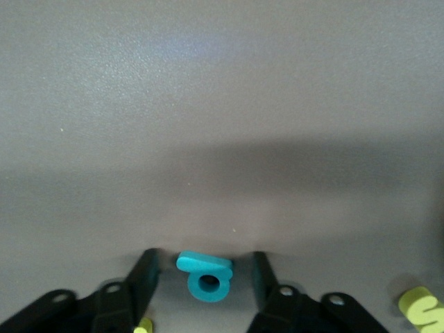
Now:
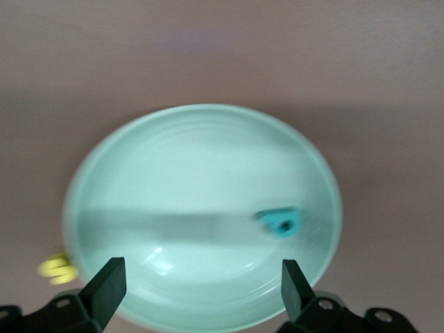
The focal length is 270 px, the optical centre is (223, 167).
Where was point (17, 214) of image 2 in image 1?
[379, 236]
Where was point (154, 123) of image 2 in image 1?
out of view
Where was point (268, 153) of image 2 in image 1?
out of view
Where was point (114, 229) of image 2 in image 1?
out of view
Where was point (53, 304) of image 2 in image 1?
on the gripper
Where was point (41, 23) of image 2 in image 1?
out of view
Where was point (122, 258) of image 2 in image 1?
on the gripper
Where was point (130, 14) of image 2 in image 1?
out of view
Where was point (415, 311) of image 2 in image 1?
out of view
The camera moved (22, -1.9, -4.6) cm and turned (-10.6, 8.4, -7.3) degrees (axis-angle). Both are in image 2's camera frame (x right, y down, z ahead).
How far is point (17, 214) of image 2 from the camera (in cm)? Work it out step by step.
In image 1: (379, 236)
Lens distortion: small
With the camera's turn undone = (379, 236) rotated by (10.6, -8.4, 7.3) degrees = (320, 197)
Shift in x = 320 − 17 = 303 px
Pixels from centre = 320 − 223 = 97 px
Depth = (focal length × move right − pixels from centre × move ahead) / shift = (270 × 22 − 97 × (-4.6)) / 303 = (5940 − (-446.2)) / 303 = 6386.2 / 303 = 21.1 cm
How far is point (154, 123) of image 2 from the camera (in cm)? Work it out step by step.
In image 1: out of view, so can't triangulate
Depth ≈ 17.9 cm
